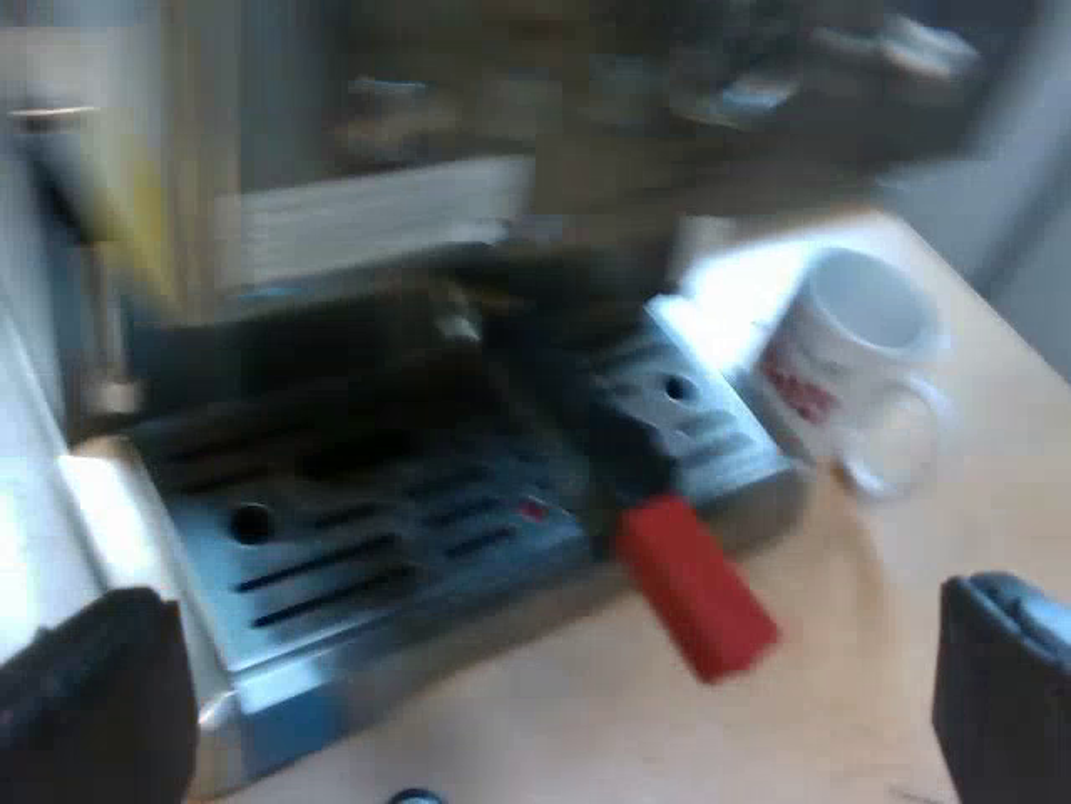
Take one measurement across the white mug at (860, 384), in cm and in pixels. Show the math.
Actual span ≈ 10.5 cm
Edge pixels: (822, 456), (913, 287)
Span in pixels = sqrt((913 - 822)^2 + (456 - 287)^2) = 192 px
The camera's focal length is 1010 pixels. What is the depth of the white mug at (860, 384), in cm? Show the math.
Distance = focal length * actual span / span in pixels = 1010 * 10.5 / 192 = 55.2 cm
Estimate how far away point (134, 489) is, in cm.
38.3
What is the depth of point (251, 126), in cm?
19.6
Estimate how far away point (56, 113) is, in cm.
26.3
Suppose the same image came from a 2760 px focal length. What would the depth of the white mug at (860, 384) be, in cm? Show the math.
Distance = focal length * actual span / span in pixels = 2760 * 10.5 / 192 = 150.9 cm
